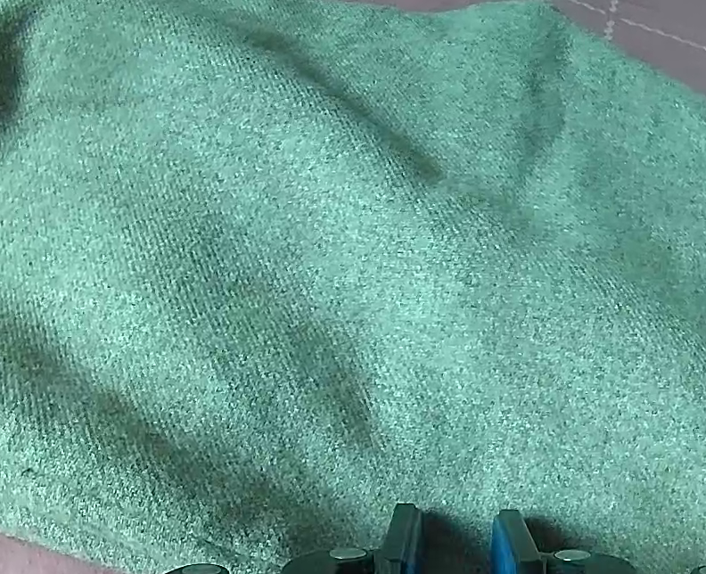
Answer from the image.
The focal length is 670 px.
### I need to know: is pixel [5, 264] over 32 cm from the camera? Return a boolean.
false

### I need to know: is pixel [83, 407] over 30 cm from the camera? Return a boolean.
false

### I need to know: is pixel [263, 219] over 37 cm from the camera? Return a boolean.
false

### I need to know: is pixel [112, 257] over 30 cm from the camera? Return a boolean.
false

